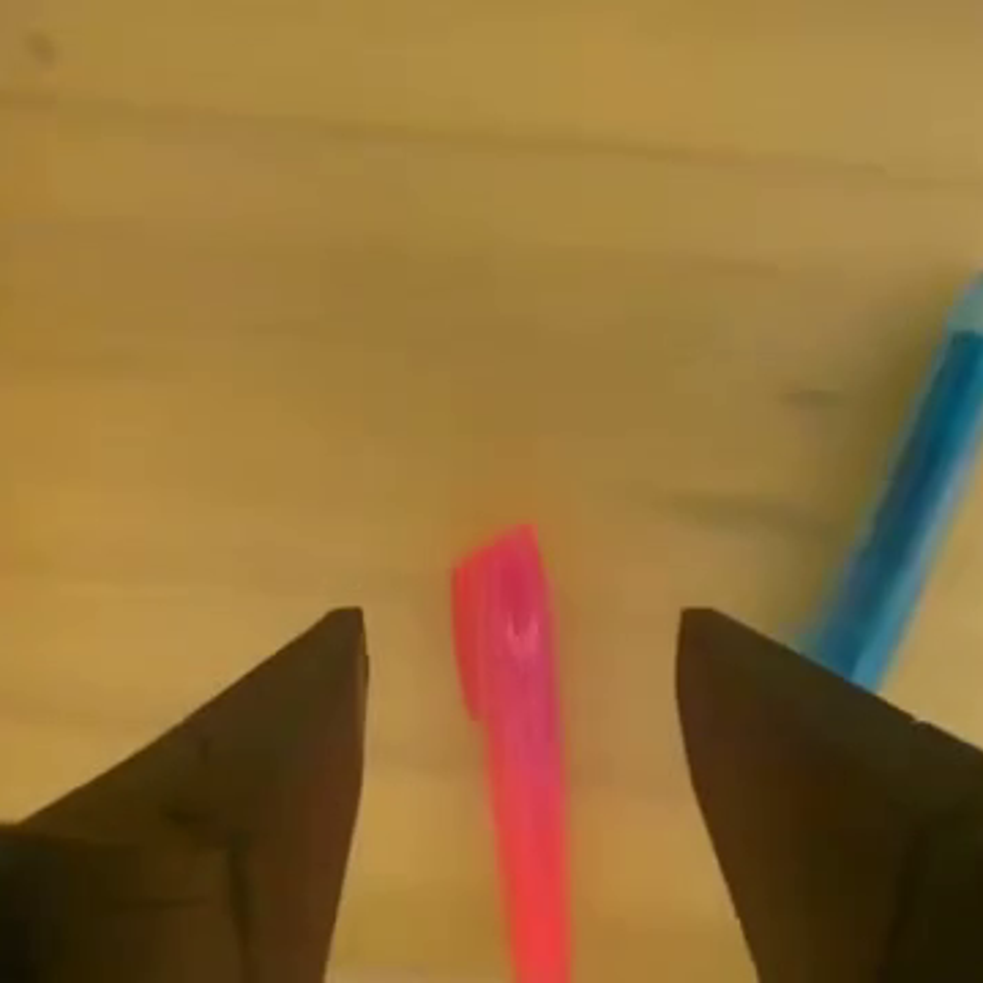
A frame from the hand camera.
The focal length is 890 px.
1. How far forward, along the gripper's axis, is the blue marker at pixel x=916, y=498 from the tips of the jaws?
22 millimetres
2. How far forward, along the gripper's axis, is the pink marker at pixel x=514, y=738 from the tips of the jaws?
24 millimetres
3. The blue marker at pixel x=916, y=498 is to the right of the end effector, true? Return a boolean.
true
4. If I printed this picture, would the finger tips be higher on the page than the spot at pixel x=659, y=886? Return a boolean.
true
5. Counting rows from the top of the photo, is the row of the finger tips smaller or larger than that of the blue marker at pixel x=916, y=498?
larger
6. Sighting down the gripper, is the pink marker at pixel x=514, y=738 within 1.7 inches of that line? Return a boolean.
true
